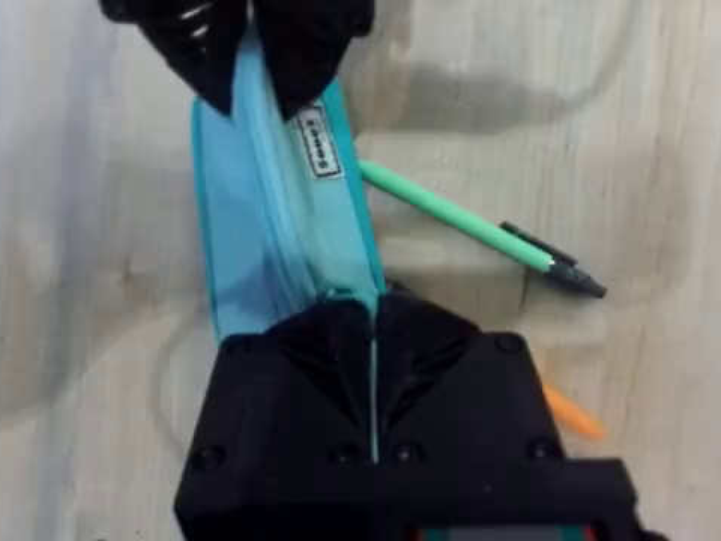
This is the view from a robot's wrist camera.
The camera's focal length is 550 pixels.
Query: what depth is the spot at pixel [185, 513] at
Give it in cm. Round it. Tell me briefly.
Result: 11 centimeters, roughly.
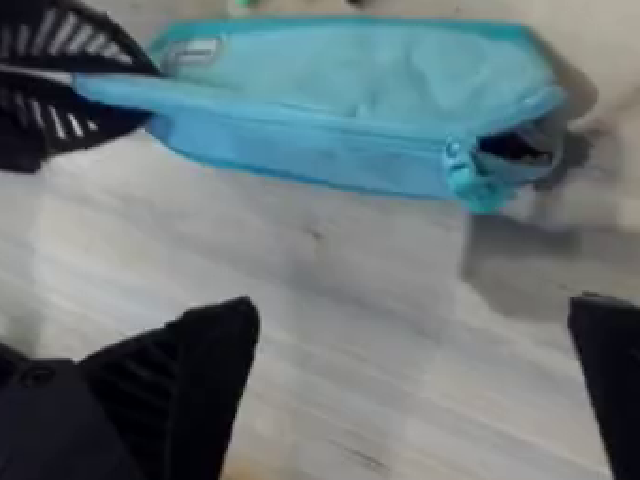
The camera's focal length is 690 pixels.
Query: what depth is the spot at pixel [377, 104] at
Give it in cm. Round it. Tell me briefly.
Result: 28 centimeters, roughly.
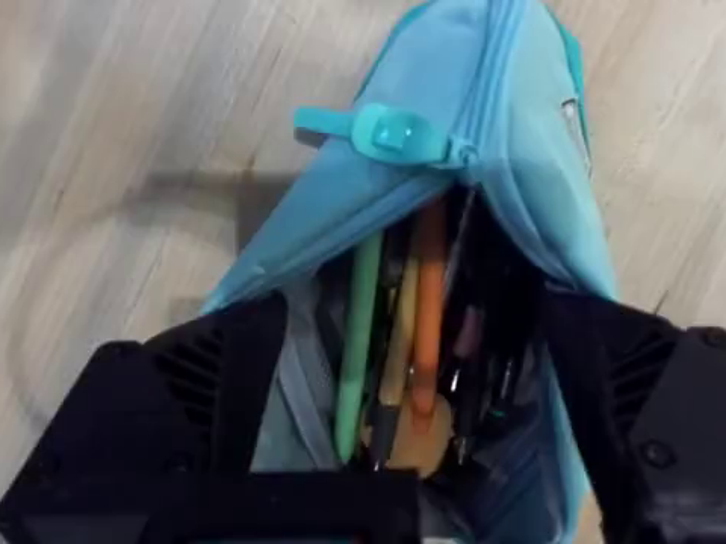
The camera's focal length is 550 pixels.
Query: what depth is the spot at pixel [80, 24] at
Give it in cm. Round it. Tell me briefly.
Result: 23 centimeters, roughly.
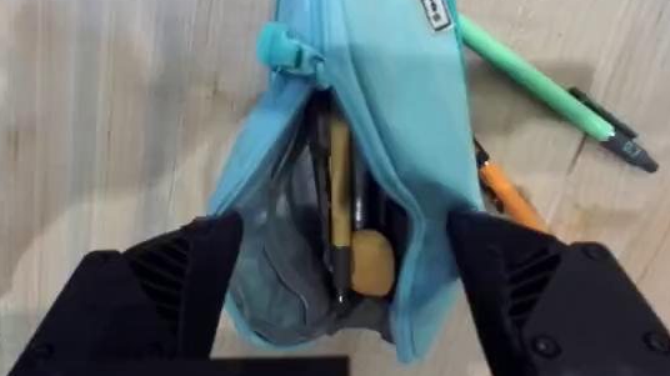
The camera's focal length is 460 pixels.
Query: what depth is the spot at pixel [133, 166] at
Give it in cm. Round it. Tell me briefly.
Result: 29 centimeters, roughly.
